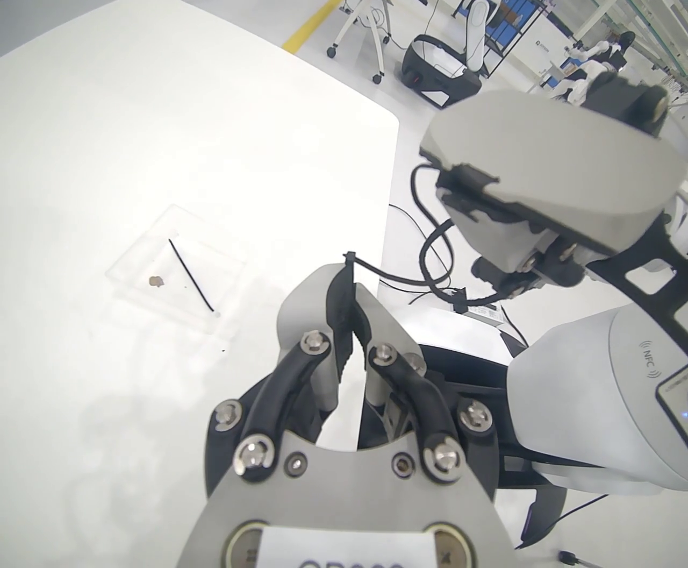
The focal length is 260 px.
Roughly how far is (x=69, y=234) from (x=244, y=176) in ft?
0.667

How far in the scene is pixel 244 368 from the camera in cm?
25.7

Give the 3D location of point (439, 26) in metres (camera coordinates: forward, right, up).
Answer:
(3.311, 1.224, 3.560)

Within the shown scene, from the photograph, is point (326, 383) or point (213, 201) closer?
point (326, 383)

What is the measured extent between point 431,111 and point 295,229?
2.610 metres

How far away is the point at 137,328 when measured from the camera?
231 millimetres

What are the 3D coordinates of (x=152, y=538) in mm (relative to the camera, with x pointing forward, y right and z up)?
(178, -153, -196)

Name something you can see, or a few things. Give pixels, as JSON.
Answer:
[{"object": "thin black zip tie", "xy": [190, 275]}]

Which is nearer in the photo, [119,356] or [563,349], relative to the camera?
[119,356]

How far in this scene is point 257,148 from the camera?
386 mm

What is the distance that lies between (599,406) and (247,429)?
0.377 meters

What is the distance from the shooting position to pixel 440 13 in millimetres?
3361

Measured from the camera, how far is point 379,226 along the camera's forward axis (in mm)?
426

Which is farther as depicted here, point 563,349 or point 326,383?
point 563,349

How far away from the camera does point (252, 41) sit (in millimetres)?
498

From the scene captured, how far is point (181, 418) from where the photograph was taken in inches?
8.61

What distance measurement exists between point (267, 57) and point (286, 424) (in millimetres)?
676

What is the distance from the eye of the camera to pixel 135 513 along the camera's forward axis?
0.180m
